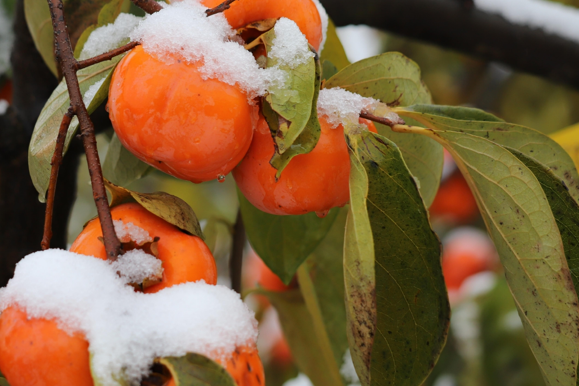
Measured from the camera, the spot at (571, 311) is 16.9 in away.
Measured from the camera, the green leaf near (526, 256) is 17.3 in away.
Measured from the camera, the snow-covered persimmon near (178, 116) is 15.9 in away.
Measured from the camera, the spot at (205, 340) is 15.2 in away.
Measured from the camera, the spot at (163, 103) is 15.9 in away.
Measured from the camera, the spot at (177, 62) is 16.0 in away.
